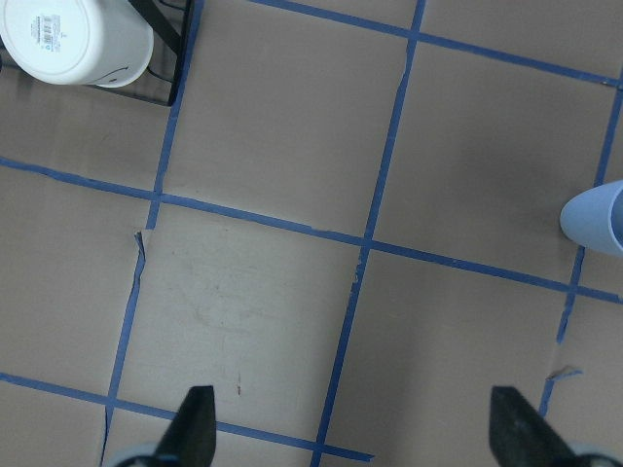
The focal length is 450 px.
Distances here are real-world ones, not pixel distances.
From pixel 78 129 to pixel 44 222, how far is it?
0.363 feet

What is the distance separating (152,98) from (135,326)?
0.840 ft

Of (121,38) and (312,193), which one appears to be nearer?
(121,38)

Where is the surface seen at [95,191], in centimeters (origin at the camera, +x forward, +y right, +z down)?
(50.6, -24.5, -5.0)

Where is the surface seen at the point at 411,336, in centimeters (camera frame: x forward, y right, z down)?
(51.4, 11.1, 11.5)

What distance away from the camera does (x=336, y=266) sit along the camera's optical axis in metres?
0.511

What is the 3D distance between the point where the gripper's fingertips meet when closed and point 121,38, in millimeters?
350

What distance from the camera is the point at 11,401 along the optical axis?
510 mm

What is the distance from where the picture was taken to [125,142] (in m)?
0.505

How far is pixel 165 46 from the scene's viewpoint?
49.4 cm

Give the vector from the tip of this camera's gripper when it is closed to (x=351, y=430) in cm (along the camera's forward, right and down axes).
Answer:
(35.6, 3.1, 16.6)

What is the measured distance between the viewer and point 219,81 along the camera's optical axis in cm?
50.5

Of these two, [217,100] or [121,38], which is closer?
[121,38]

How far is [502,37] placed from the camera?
1.663 ft

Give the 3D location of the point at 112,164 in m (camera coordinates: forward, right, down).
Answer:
(0.505, -0.226, -0.079)

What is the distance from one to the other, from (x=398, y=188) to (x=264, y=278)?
183 mm

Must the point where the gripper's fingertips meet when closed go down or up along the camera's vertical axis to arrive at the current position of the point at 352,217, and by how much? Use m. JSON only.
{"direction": "up", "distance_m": 0.078}

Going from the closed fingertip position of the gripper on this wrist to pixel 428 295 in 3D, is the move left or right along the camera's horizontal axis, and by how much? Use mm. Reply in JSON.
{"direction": "right", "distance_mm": 118}

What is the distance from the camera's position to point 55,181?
1.656 feet

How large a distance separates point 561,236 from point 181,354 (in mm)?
452

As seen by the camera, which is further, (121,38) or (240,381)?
(240,381)

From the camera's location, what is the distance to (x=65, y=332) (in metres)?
0.509

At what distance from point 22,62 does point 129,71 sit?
0.281 ft

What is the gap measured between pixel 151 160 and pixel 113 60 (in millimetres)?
144

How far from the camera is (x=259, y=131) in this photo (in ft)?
1.663
